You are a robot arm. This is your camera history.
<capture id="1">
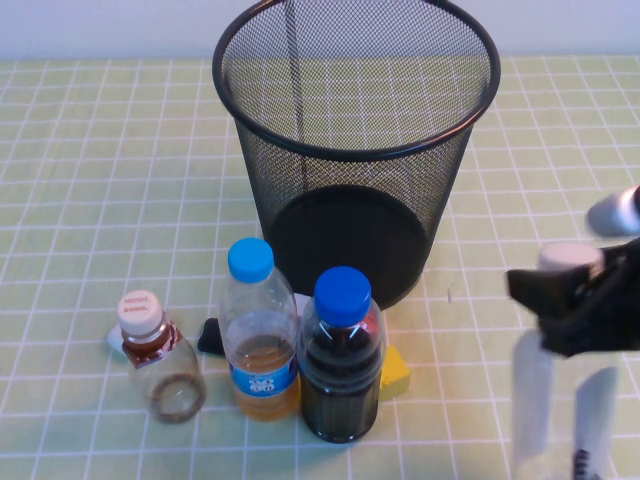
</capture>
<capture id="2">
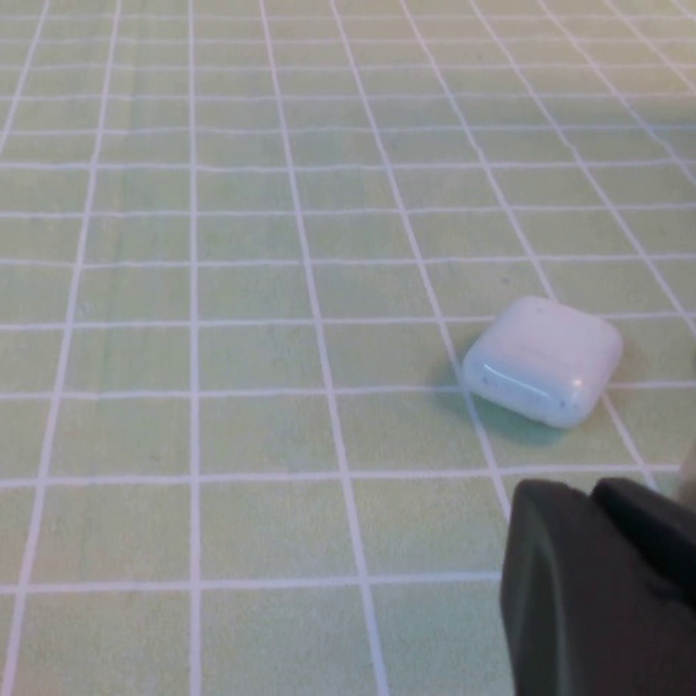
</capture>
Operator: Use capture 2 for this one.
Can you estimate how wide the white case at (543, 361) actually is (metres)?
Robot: About 0.043 meters.
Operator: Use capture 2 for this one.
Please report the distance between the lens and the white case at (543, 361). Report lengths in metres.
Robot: Somewhere near 0.293 meters.
